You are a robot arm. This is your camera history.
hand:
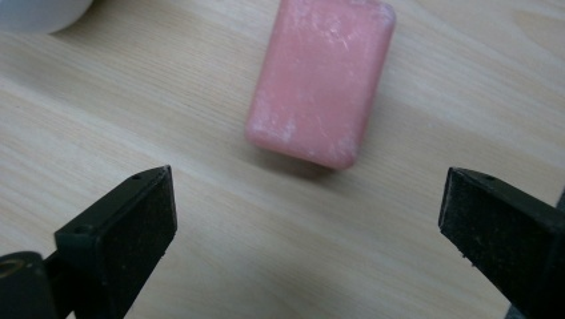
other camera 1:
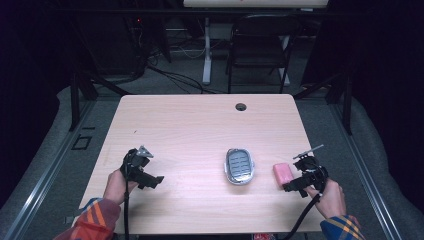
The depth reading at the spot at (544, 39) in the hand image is 149 mm.
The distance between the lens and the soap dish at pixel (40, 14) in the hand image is 135 mm.
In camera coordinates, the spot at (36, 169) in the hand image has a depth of 165 mm.
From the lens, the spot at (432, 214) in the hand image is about 153 mm away.
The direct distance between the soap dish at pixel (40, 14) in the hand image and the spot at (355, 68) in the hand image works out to 148 mm.
